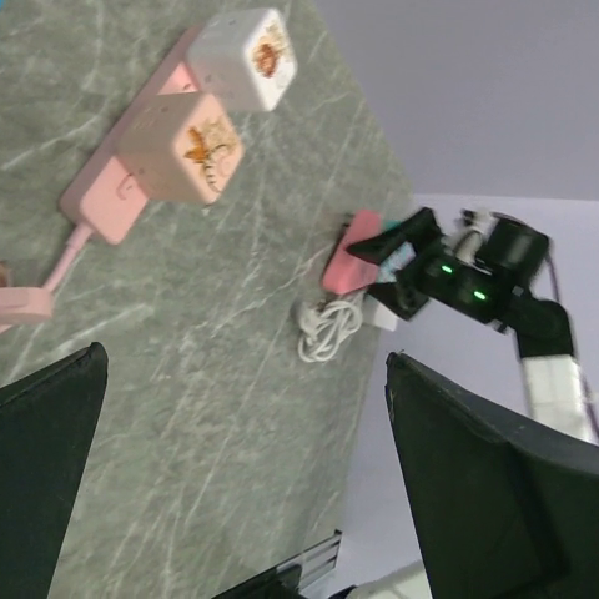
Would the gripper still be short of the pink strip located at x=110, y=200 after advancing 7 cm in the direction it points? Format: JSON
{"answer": true}
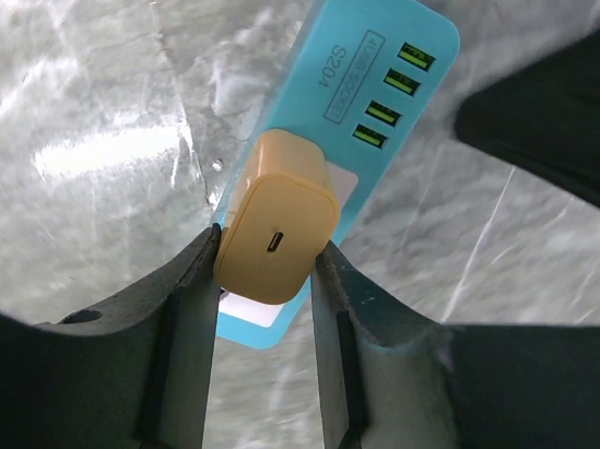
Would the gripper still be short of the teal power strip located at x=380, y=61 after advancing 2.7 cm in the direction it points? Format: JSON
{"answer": true}
